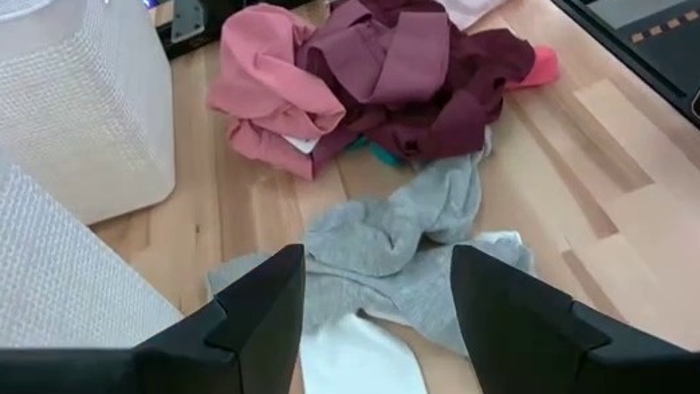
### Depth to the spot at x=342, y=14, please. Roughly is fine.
Roughly 40 cm.

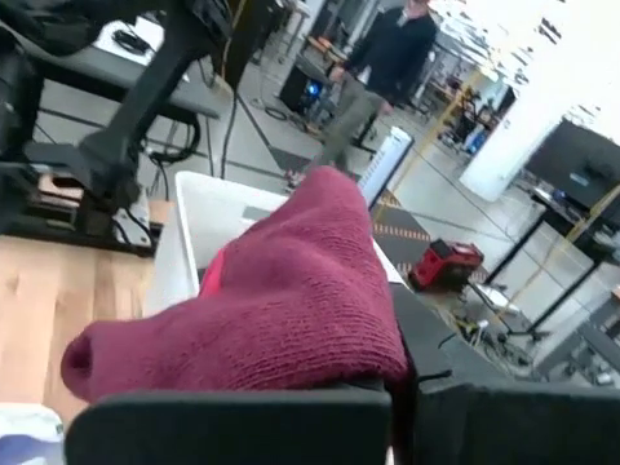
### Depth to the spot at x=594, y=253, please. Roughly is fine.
Roughly 266 cm.

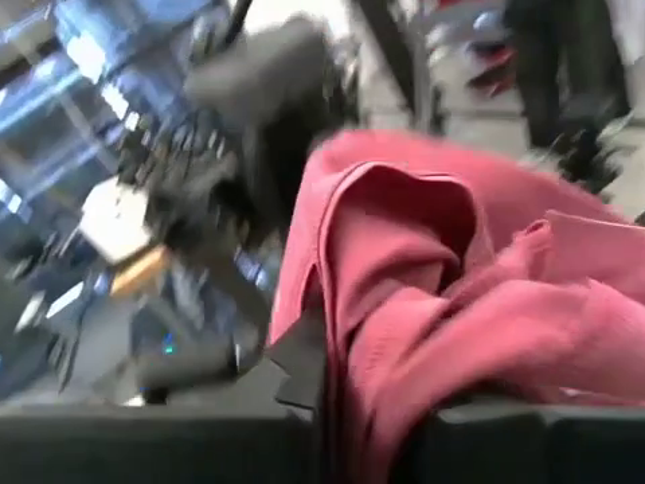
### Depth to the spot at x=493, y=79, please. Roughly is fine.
Roughly 323 cm.

